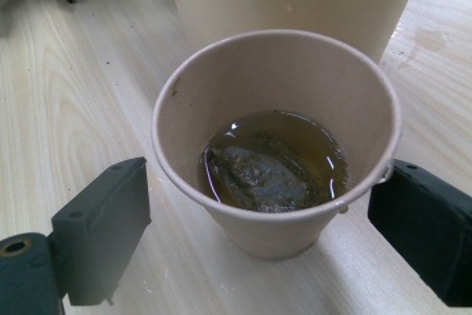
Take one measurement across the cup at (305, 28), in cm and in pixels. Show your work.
Physical size: about 12.4 cm
Edges: (186, 28), (395, 28)
Size in pixels = 395 - 186 = 209 px
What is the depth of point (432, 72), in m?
0.19
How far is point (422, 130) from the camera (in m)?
0.17
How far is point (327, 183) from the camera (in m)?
0.10
